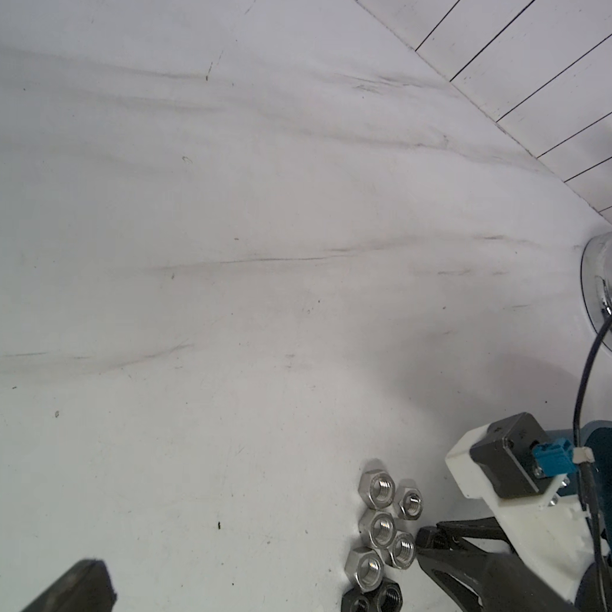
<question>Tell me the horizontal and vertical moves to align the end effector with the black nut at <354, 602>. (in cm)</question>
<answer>Right by 5.2 centimetres; down by 17.8 centimetres</answer>
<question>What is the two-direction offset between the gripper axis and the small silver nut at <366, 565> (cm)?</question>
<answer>Right by 6.3 centimetres; down by 17.0 centimetres</answer>
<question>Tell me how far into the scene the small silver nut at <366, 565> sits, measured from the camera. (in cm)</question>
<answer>28.3 centimetres</answer>
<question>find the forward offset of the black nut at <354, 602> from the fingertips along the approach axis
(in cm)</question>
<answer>10.4 centimetres</answer>
